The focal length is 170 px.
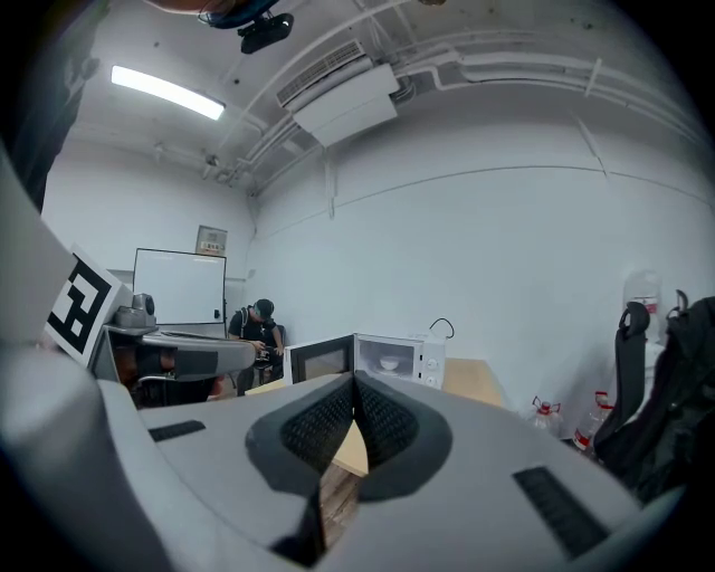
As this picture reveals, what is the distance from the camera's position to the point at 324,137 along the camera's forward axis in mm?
1379

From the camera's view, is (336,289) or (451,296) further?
(336,289)

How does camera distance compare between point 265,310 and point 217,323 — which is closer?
point 265,310

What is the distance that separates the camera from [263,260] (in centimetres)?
230.5

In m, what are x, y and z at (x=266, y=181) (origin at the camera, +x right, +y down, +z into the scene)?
(-1.440, -1.646, 2.230)

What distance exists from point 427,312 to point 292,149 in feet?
8.047

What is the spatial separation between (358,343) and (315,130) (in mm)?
1907

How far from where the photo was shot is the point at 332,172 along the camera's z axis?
1695 mm

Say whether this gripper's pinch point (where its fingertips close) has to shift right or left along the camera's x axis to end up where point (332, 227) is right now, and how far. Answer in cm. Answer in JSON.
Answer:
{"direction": "left", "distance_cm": 24.6}

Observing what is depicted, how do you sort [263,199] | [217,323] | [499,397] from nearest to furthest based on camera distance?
[499,397], [217,323], [263,199]

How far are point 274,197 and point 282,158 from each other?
0.609 meters

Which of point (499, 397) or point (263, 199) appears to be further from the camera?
point (263, 199)

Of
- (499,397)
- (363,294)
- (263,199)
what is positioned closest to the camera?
(499,397)

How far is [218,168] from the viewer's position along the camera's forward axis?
1.746 m

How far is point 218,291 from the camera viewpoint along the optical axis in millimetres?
1782

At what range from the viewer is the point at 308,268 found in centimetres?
176.0

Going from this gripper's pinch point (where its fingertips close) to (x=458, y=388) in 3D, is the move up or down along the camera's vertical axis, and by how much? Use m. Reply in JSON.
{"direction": "down", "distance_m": 0.395}

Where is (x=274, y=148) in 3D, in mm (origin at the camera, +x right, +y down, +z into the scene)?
(-1054, -1742, 1655)

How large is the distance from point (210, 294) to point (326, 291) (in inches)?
60.27

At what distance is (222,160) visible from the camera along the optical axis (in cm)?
168.6

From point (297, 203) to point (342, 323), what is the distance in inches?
62.86

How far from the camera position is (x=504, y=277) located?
86.9 cm

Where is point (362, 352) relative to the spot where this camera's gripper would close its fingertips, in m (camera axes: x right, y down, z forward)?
(0.030, 0.270, 0.675)

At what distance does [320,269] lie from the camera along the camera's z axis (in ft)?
5.491

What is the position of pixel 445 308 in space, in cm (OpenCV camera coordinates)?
(59.1, 15.8, 105.9)

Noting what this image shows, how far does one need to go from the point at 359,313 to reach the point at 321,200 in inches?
51.33

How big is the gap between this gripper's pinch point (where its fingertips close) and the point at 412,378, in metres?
0.650
